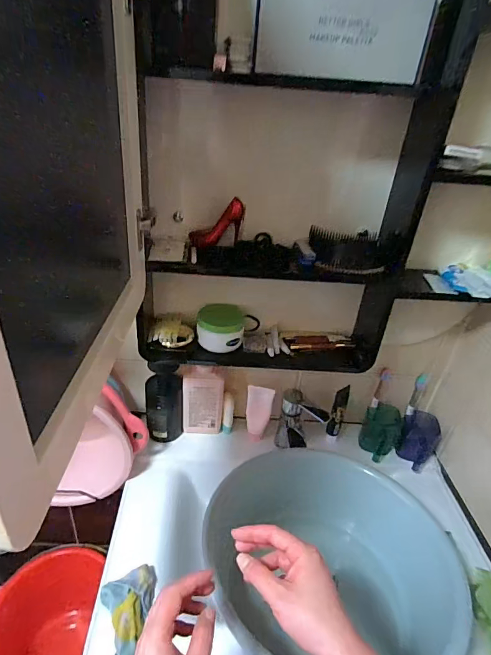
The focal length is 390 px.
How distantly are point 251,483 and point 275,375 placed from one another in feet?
0.941

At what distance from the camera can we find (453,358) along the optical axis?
86.8 centimetres

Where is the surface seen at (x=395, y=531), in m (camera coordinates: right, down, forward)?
(0.253, 0.348, 0.673)

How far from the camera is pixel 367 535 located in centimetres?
71.1

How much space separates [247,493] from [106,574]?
0.930 ft

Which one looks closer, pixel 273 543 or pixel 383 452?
pixel 273 543

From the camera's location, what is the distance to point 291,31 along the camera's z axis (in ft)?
1.826

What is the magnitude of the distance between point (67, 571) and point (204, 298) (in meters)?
1.045

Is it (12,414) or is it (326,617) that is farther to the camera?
(326,617)

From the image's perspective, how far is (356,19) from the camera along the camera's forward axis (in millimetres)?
550

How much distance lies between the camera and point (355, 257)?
2.414 ft

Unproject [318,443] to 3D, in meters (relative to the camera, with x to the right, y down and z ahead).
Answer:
(0.176, 0.284, 0.960)

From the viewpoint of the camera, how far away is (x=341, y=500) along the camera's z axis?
73.9 centimetres

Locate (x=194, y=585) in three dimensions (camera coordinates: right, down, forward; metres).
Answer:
(-0.053, 0.262, 0.394)

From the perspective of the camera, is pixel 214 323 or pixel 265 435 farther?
pixel 265 435

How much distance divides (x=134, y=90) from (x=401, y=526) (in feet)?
2.521

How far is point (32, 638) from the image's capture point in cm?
116.0

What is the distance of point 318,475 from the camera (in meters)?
0.753

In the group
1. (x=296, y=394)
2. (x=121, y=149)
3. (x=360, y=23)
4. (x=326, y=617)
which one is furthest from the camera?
(x=296, y=394)

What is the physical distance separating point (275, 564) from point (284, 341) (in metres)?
0.442

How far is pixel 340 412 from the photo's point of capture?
93.5cm

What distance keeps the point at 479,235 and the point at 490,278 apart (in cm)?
9.0

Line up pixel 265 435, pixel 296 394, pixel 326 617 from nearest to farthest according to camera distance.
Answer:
pixel 326 617 → pixel 296 394 → pixel 265 435
